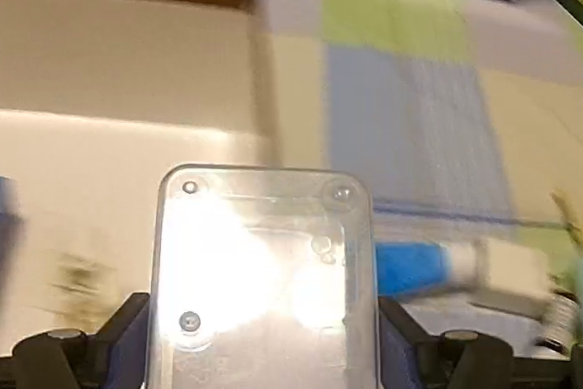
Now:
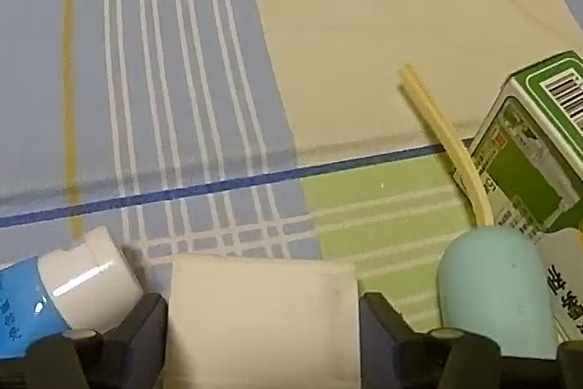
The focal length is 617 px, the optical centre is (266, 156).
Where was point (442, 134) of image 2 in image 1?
[573, 218]
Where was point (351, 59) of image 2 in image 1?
[537, 180]
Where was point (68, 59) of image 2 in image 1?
[414, 146]
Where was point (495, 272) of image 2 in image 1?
out of view
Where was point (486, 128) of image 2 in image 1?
out of view
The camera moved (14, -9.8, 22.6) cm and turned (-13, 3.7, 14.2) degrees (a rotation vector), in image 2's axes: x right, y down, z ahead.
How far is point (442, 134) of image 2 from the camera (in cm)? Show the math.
Same point in image 1: (573, 218)
Lens distortion: too large to triangulate
Depth by eye ~ 21.1 cm
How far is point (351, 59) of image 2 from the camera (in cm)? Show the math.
Same point in image 1: (537, 180)
Lens distortion: too large to triangulate
Depth by eye ~ 23.3 cm
